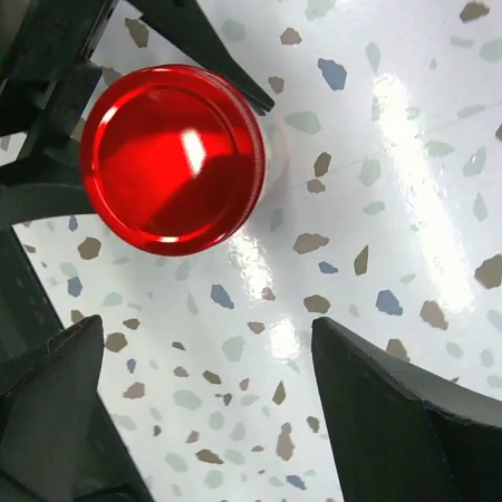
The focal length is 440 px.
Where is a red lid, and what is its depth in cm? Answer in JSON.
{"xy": [172, 153], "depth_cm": 14.4}
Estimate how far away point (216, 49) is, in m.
0.176
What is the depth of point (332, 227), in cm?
25.7
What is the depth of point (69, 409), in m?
0.114
